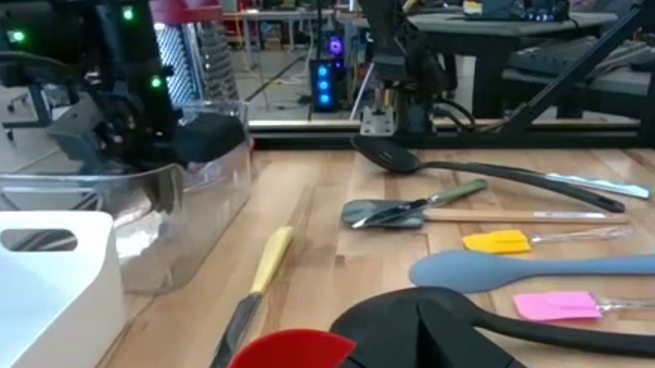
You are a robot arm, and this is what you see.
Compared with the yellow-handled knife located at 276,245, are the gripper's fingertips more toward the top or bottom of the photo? bottom
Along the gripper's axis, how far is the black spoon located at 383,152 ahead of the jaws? approximately 38.3 cm
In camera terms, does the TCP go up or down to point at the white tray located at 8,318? down
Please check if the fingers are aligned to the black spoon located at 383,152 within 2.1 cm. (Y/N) N
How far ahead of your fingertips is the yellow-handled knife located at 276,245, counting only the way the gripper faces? approximately 22.6 cm
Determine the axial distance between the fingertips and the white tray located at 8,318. approximately 16.7 cm
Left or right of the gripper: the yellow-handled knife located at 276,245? left
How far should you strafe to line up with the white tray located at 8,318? 24.0 cm left
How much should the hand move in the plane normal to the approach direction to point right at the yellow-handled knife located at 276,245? 8.0 cm left, then 7.0 cm down
